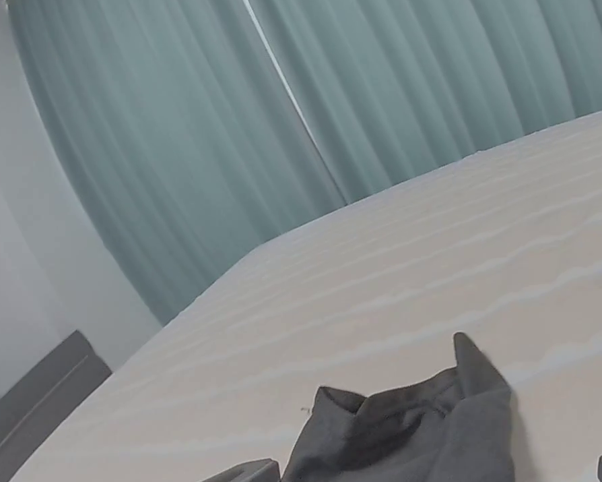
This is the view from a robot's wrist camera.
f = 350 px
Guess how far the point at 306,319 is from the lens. 16.1 inches
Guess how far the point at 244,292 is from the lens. 30.1 inches
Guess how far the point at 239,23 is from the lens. 57.0 inches
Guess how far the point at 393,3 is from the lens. 45.9 inches
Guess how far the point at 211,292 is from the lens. 41.5 inches
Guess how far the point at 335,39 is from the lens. 51.6 inches
